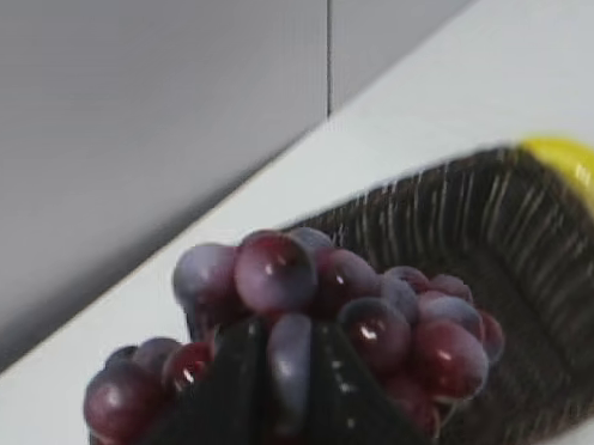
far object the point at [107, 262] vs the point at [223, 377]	point at [107, 262]
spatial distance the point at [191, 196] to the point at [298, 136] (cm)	16
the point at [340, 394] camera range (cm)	9
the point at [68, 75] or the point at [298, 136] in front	point at [68, 75]
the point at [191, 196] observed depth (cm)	60
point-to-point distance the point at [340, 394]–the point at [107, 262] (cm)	51
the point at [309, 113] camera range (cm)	67
